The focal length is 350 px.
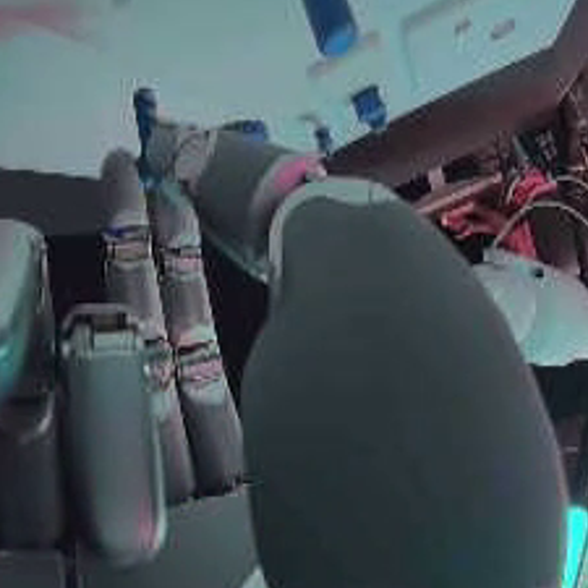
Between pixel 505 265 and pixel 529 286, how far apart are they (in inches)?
1.43

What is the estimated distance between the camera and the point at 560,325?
0.379m

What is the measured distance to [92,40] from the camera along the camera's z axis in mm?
118

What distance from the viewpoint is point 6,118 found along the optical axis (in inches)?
5.15

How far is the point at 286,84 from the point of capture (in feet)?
0.718

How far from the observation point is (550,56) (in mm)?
306

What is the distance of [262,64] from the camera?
0.188 metres

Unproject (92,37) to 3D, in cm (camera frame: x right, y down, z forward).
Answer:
(-8.2, -8.7, 11.6)

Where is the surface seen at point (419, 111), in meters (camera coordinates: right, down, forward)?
(0.143, -0.162, 0.363)

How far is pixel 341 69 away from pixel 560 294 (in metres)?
0.374

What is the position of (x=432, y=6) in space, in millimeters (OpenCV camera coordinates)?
(89, -140, 182)

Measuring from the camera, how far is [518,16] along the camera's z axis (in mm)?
210

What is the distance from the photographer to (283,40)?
174 mm

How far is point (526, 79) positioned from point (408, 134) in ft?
0.540

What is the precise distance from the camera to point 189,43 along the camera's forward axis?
0.485 feet
